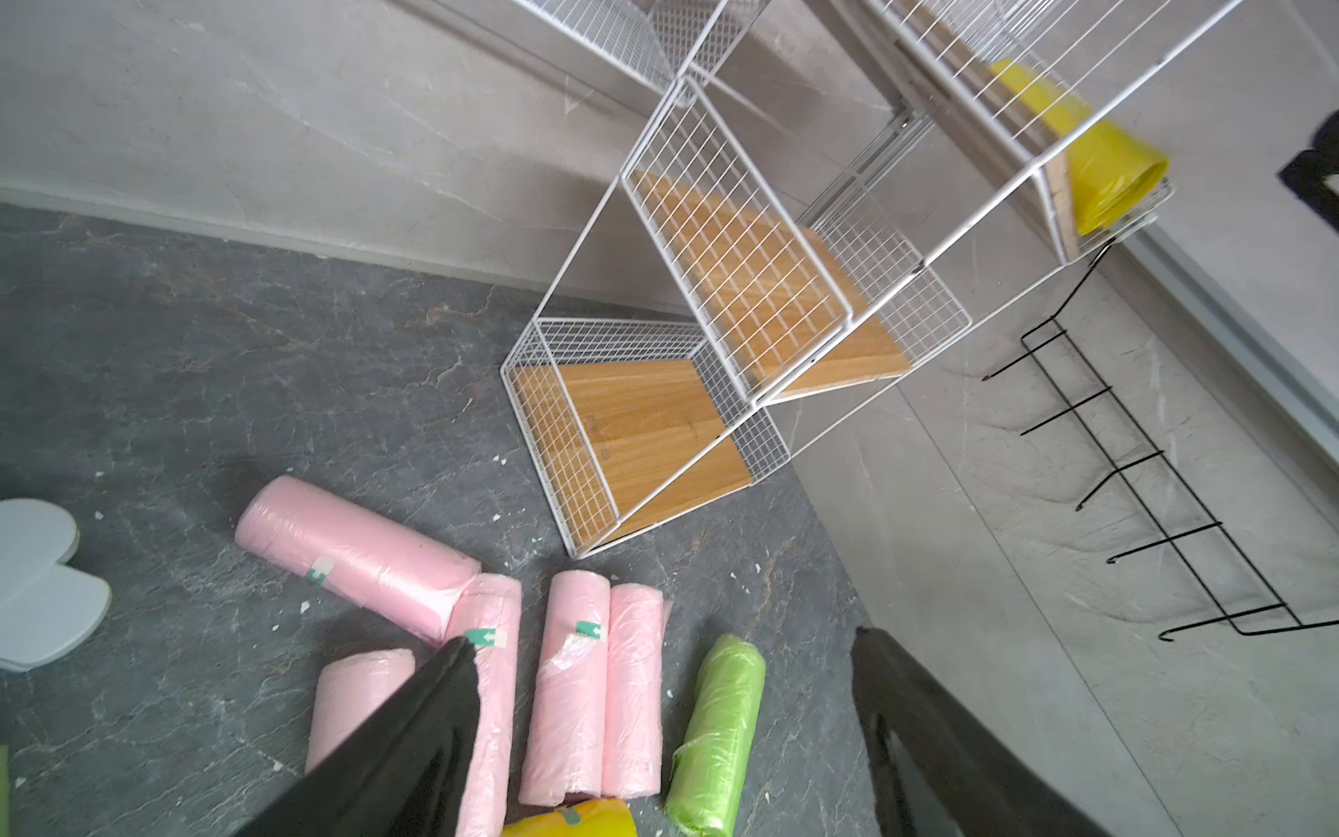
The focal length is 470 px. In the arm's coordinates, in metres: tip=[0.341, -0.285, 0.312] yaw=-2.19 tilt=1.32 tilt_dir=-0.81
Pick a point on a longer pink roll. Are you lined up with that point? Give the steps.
Longer pink roll: pixel (634, 742)
Spot straight below the gripper: (362, 817)
Offset right in the picture ≈ 0.152 m
Offset up in the picture ≈ 0.044 m
Picture right, in the arm's axes = (cos(yaw), sin(yaw)) = (cos(-2.19), sin(-2.19)) = (-0.580, -0.814)
Picture up, in the arm's axes = (-sin(yaw), cos(yaw)) = (0.814, -0.580)
Move = offset right × picture right + offset up × picture up = 0.152 × (-0.580, -0.814) + 0.044 × (0.814, -0.580) = (-0.052, -0.149) m
Target = tip + move = (0.341, -0.285) + (-0.052, -0.149) = (0.289, -0.434) m
Distance to move = √((-0.052)² + (-0.149)²) = 0.158 m
Lined up (within 0.02 m)? 0.158 ≥ 0.02, so no
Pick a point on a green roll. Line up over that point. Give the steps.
Green roll: pixel (718, 742)
Spot straight below the gripper: (362, 817)
Offset right in the picture ≈ 0.226 m
Offset up in the picture ≈ 0.052 m
Picture right, in the arm's axes = (cos(yaw), sin(yaw)) = (cos(-2.19), sin(-2.19)) = (-0.580, -0.814)
Picture up, in the arm's axes = (-sin(yaw), cos(yaw)) = (0.814, -0.580)
Move = offset right × picture right + offset up × picture up = 0.226 × (-0.580, -0.814) + 0.052 × (0.814, -0.580) = (-0.089, -0.214) m
Target = tip + move = (0.341, -0.285) + (-0.089, -0.214) = (0.252, -0.499) m
Distance to move = √((-0.089)² + (-0.214)²) = 0.232 m
Lined up before the move (within 0.02 m)? 0.232 ≥ 0.02, so no
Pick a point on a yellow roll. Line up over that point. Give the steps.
Yellow roll: pixel (1118, 167)
Spot straight below the gripper: (362, 817)
Offset right in the picture ≈ 0.228 m
Offset up in the picture ≈ 0.267 m
Picture right, in the arm's axes = (cos(yaw), sin(yaw)) = (cos(-2.19), sin(-2.19)) = (-0.580, -0.814)
Picture up, in the arm's axes = (-sin(yaw), cos(yaw)) = (0.814, -0.580)
Move = offset right × picture right + offset up × picture up = 0.228 × (-0.580, -0.814) + 0.267 × (0.814, -0.580) = (0.085, -0.340) m
Target = tip + move = (0.341, -0.285) + (0.085, -0.340) = (0.426, -0.625) m
Distance to move = √(0.085² + (-0.340)²) = 0.350 m
Lined up before the move (within 0.02 m)? 0.350 ≥ 0.02, so no
